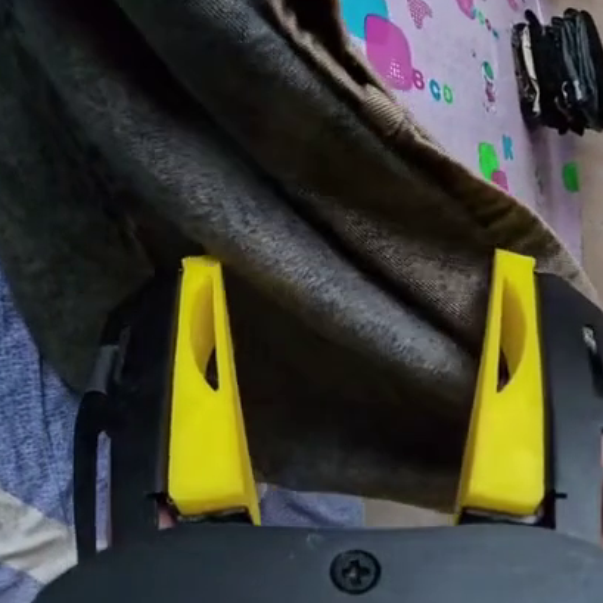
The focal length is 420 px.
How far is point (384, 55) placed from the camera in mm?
568

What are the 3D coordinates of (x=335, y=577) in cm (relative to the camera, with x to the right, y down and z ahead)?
(0.3, 3.8, 5.1)

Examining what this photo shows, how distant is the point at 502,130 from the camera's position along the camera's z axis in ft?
3.12

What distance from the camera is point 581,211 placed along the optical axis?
1412mm

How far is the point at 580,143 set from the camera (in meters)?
1.34

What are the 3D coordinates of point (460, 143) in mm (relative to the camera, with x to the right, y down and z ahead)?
(324, -325, 773)

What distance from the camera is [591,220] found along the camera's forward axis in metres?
1.39

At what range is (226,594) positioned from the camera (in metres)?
0.05

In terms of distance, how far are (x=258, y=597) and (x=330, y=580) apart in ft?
0.03

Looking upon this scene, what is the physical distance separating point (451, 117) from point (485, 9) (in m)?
0.52

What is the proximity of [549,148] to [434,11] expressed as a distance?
2.839 ft

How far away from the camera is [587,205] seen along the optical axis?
1387 millimetres

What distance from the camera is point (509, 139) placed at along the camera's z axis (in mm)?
999

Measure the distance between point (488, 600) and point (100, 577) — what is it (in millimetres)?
55

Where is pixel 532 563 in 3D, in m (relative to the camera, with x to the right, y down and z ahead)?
(0.030, 0.038, 0.046)

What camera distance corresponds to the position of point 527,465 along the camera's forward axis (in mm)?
65
